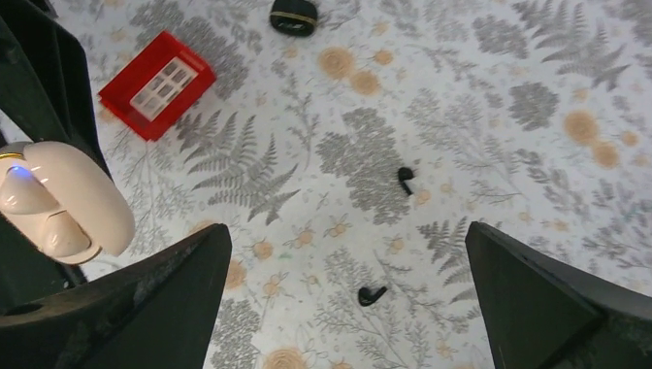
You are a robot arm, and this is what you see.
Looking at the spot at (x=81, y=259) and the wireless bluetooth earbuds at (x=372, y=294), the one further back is the wireless bluetooth earbuds at (x=372, y=294).
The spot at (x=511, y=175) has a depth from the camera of 446 mm.
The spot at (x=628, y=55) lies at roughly 480 mm from the camera.
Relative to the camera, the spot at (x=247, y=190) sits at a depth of 441 mm.
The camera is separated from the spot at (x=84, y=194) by 157 mm.
